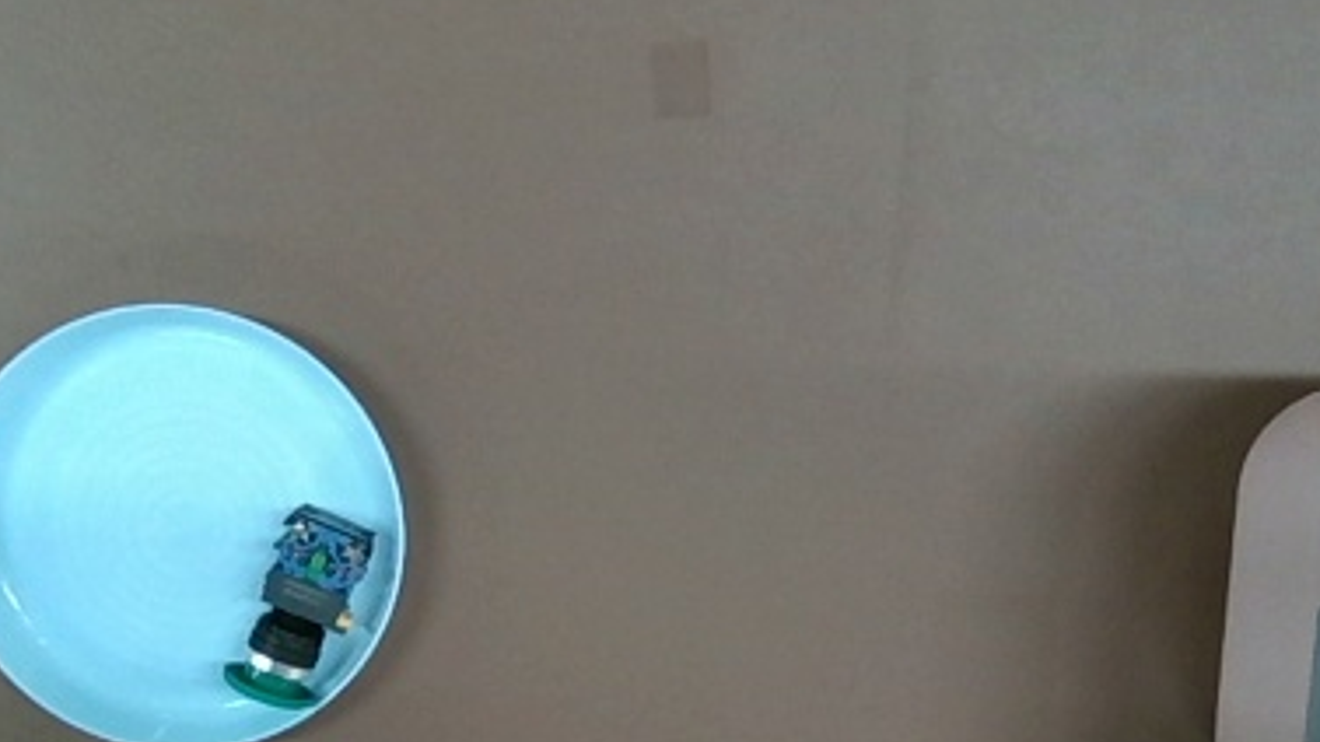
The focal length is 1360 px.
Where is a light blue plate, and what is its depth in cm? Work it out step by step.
Location: (127, 467)
Edge pixels: (9, 364), (336, 691)
Apparent size = √((336 − 9)² + (691 − 364)²) = 462 px
Physical size ≈ 18.4 cm
Distance = focal length × physical size / apparent size = 1360 × 18.4 / 462 = 54.2 cm
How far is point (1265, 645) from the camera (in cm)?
52.4
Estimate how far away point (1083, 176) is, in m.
0.56
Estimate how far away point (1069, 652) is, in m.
0.59
